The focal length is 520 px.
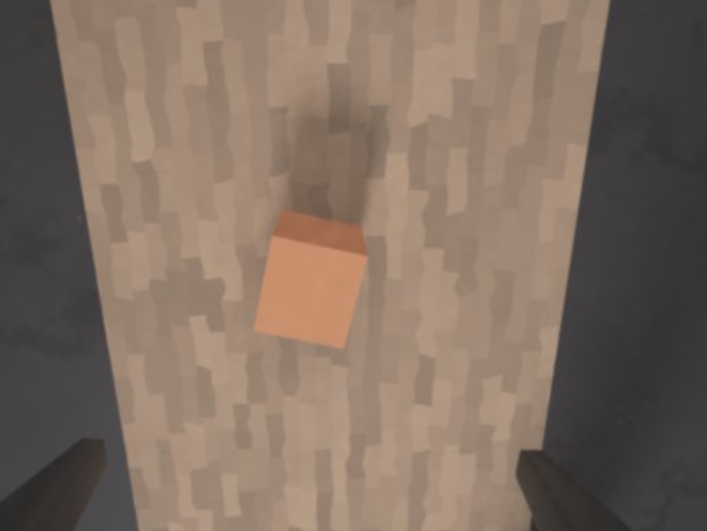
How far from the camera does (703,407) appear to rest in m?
0.295

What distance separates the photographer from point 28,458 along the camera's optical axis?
0.960 ft

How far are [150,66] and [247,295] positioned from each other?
0.115 metres

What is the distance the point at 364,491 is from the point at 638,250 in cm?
19.8

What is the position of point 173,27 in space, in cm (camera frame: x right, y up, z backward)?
(-7.8, 10.2, -22.3)

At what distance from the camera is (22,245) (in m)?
0.252

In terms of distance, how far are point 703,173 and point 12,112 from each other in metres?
0.320

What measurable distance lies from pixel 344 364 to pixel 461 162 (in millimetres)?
119

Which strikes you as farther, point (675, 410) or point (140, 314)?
point (675, 410)

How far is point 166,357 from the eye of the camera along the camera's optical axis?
27.4 centimetres

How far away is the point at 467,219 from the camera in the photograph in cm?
25.5

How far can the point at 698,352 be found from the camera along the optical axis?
0.284 m

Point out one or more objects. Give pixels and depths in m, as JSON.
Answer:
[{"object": "block", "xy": [311, 279], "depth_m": 0.213}]

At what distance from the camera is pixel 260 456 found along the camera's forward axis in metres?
0.296

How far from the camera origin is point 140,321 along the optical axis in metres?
0.267

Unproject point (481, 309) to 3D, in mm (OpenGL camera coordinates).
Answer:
(65, -23, -271)
